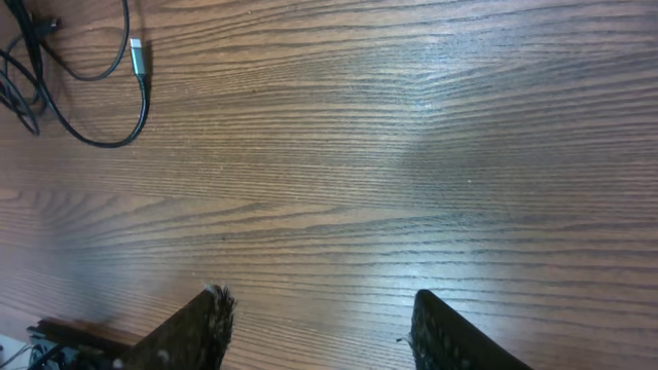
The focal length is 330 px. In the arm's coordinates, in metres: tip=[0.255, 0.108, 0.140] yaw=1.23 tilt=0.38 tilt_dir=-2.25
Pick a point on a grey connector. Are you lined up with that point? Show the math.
Grey connector: pixel (136, 42)
Where the gripper would land: (404, 173)
Gap right in the image ~ -0.232 m
Gap up in the image ~ 0.091 m
Image right, in the arm's axes = (cos(yaw), sin(yaw)) = (cos(1.23), sin(1.23)) = (0.334, 0.942)
Image up, in the arm's axes = (-sin(yaw), cos(yaw)) = (-0.942, 0.334)
Move = gap right * image right + gap up * image up = -0.232 * (0.334, 0.942) + 0.091 * (-0.942, 0.334) = (-0.163, -0.188) m
Goal = tip + move = (0.255, 0.108) + (-0.163, -0.188) = (0.092, -0.080) m
Distance to move = sqrt((-0.163)**2 + (-0.188)**2) = 0.249 m
Lined up (within 0.02 m)? 0.249 >= 0.02, so no
